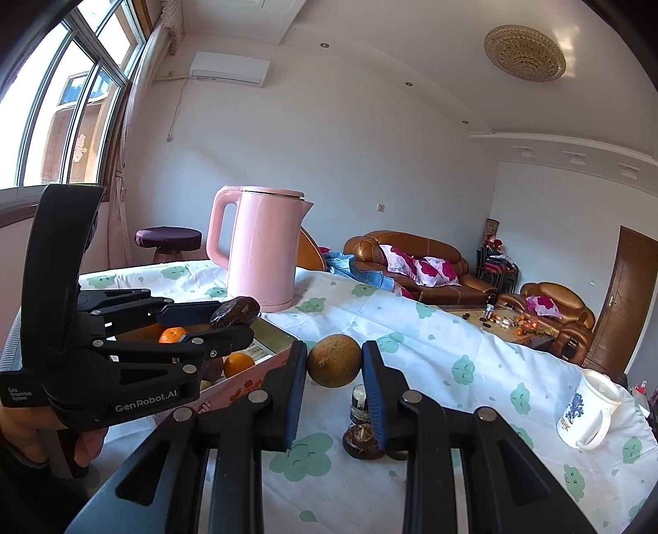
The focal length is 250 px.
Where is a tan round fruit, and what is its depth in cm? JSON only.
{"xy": [334, 366], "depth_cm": 10.8}
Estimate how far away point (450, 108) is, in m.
2.66
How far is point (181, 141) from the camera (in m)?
1.85
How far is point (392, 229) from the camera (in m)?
3.15
